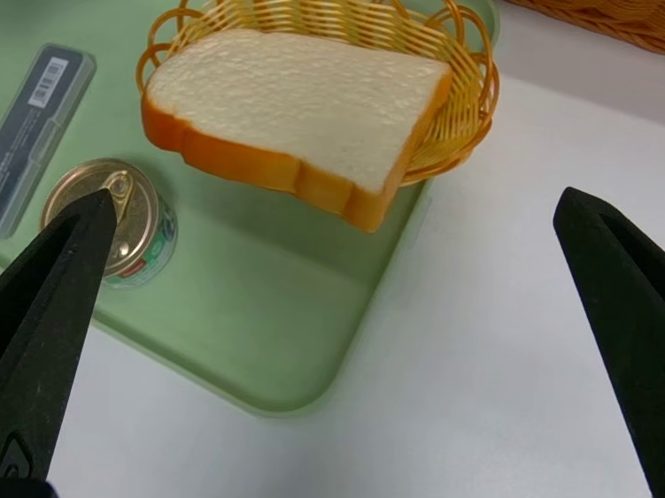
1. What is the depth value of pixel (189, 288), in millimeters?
311
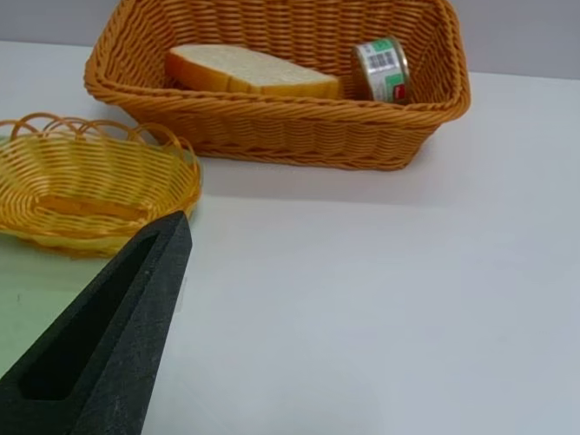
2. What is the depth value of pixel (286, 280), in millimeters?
418
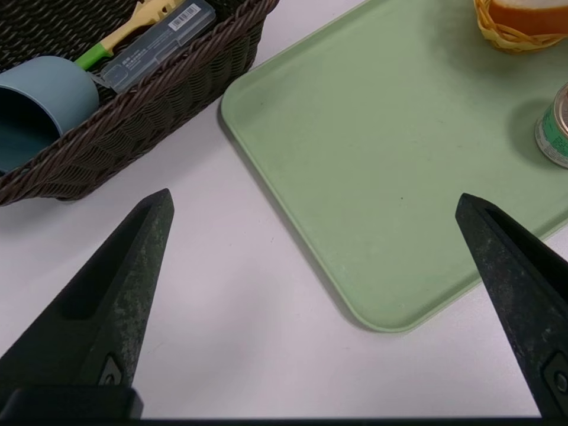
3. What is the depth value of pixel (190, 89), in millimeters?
323
